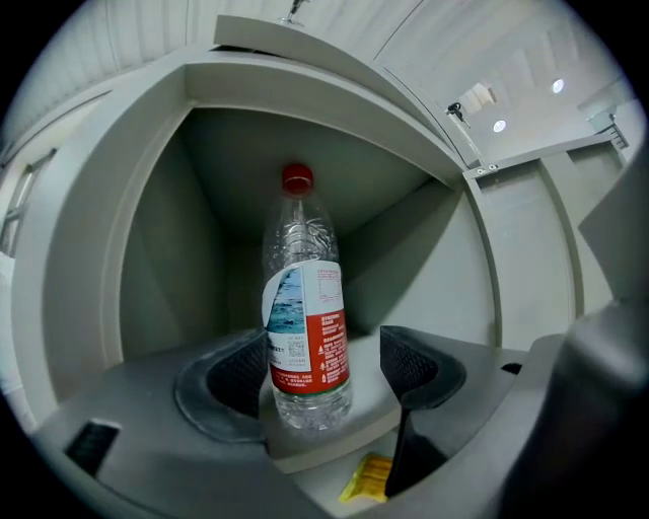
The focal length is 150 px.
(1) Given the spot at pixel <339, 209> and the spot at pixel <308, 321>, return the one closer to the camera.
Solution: the spot at pixel <308, 321>
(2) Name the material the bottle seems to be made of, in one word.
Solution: Plastic
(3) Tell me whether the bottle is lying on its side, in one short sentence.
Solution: No, the bottle is standing upright.
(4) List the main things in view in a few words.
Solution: Bottle, shelf compartment, yellow packet, gripper jaws, ceiling lights
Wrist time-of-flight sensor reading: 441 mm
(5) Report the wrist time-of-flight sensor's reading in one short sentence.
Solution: The wrist time-of-flight sensor reads 441 mm.
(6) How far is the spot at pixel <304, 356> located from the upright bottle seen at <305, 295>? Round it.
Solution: 4 cm
